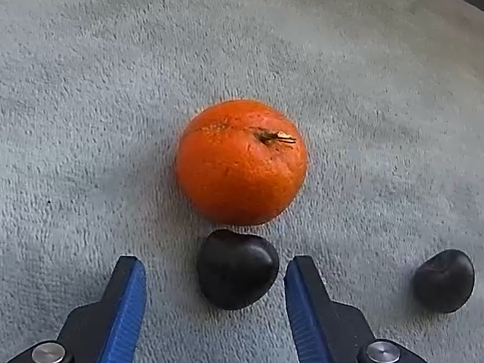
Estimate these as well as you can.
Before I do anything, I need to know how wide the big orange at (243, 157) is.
3.9 cm

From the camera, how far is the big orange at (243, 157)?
12.5 cm

